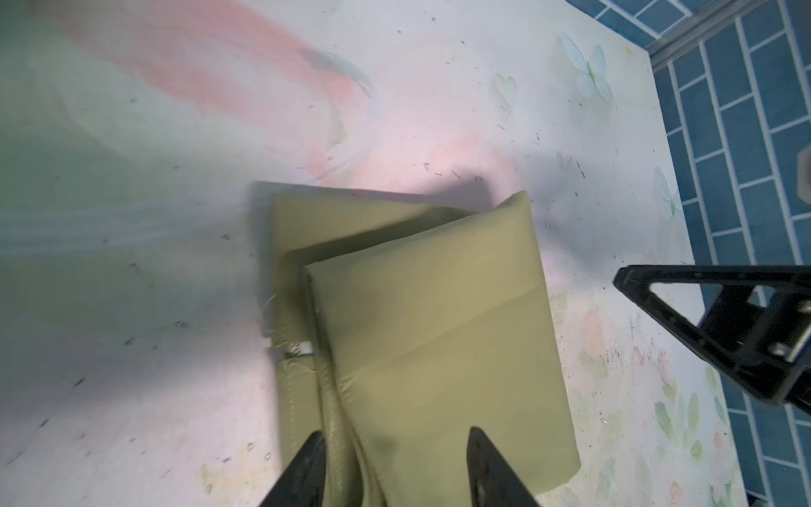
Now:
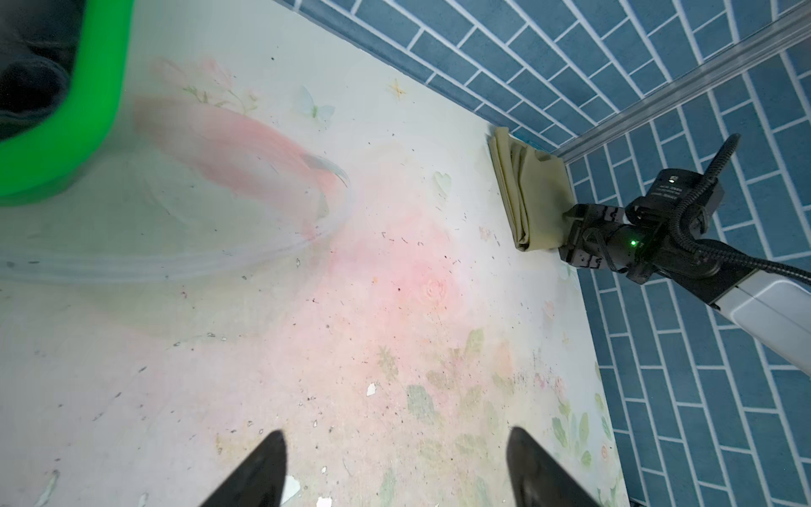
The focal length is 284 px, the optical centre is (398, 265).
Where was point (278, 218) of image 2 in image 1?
[270, 146]
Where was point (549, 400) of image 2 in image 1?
[651, 380]
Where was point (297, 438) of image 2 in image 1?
hidden
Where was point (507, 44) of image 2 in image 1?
out of view
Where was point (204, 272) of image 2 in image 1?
[162, 232]
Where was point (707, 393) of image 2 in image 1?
out of view
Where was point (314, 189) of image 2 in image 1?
[322, 102]
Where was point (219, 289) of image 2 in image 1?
[188, 256]
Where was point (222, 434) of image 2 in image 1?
[211, 466]
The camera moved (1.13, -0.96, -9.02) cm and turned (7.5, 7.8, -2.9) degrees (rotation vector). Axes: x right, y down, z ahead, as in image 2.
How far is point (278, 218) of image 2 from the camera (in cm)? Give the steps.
In image 1: (270, 146)
Lens distortion: small
With the camera's turn undone = (270, 146) rotated by (-7.5, -7.8, 2.9) degrees = (233, 174)
Disparity in x = 233 − 278 = -45 px
Pixels from centre = 233 − 398 = -165 px
Depth = (focal length × move right − pixels from centre × move ahead) / disparity = (284 × 1.13 − (-165) × (-9.02)) / (-45) = (320.92 − 1488.3) / (-45) = -1167.38 / (-45) = 25.9 cm
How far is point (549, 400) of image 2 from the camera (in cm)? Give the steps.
In image 1: (651, 380)
Lens distortion: small, but non-square pixels can throw off triangulation
Depth by eye ≈ 45.3 cm
